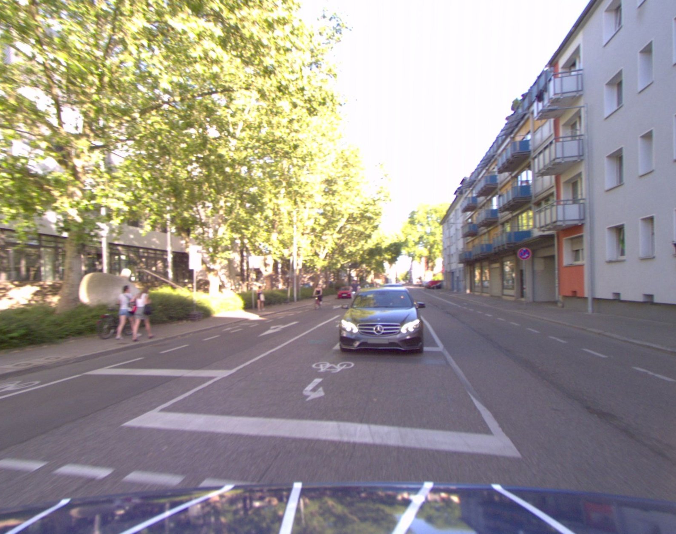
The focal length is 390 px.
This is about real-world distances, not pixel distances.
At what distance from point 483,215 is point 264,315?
22.1 metres

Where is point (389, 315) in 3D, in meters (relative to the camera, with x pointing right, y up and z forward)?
(1.15, -1.14, 9.15)

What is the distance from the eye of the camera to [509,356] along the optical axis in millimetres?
9150

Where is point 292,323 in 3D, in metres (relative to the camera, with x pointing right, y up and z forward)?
(-2.20, -2.59, 17.54)

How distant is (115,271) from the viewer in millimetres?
29833

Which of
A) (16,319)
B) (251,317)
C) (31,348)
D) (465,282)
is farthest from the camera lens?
(465,282)

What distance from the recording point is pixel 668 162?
42.1ft

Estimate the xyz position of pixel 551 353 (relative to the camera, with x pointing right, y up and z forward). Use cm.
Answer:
(490, -205, 950)

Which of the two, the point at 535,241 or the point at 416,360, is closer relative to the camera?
the point at 416,360

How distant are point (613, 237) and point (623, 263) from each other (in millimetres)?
1244

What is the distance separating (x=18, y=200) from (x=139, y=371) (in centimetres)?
684

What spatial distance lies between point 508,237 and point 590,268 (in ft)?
27.9

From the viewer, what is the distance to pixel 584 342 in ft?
36.9

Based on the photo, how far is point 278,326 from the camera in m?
16.3

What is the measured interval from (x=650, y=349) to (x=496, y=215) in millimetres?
24776

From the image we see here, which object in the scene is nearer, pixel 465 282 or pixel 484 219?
pixel 484 219

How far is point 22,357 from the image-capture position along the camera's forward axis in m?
8.99

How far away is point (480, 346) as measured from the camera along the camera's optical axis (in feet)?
34.6

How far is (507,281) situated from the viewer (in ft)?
107

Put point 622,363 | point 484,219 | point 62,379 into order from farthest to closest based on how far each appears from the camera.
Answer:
point 484,219, point 622,363, point 62,379

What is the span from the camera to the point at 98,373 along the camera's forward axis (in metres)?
7.72

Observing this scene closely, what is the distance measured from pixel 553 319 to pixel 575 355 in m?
7.90

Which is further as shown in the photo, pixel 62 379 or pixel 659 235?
pixel 659 235
